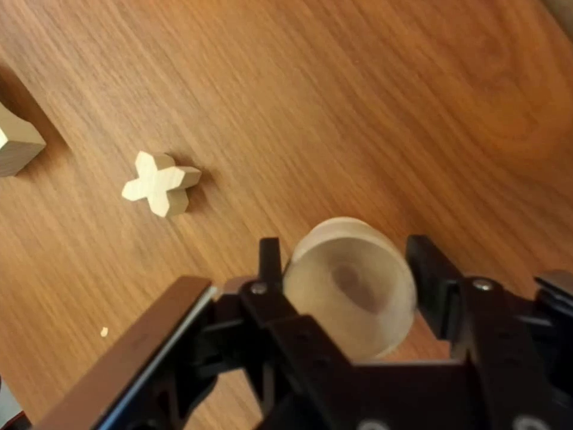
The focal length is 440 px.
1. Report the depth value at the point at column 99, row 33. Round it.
about 9 inches
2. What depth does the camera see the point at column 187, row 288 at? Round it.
about 5 inches
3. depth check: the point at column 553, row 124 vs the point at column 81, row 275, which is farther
the point at column 81, row 275
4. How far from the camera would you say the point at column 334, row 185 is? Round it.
about 8 inches
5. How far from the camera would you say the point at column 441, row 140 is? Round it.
about 8 inches
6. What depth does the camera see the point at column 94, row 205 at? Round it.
about 9 inches
